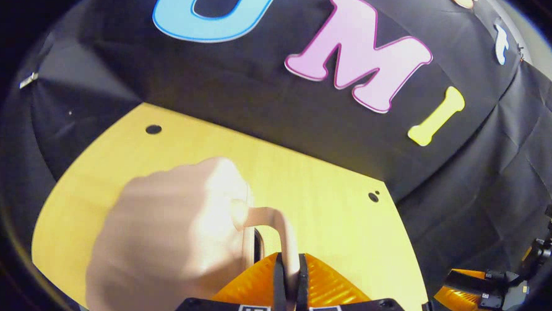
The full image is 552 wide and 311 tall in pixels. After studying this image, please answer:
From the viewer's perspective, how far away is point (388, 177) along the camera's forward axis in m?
0.766

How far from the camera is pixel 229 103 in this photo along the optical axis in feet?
1.866

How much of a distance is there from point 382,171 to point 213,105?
2.276 feet

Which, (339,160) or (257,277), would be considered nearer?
(257,277)

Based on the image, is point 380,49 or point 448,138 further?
point 448,138

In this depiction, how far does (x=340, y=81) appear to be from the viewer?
18.77 inches

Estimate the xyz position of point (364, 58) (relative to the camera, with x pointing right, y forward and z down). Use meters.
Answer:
(0.215, 0.419, -0.286)

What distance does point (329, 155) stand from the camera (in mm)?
688

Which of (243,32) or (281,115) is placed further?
(281,115)

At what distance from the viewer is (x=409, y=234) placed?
2.680 ft

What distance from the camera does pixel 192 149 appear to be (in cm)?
59.7

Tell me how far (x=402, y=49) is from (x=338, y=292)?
592mm

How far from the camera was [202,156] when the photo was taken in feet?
1.954

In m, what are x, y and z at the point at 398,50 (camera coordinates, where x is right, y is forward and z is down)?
(0.314, 0.386, -0.328)

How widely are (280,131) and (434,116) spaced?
0.550 metres

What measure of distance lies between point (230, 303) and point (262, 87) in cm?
53.7

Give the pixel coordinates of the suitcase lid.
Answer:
[168,236]

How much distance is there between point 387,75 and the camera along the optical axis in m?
0.445
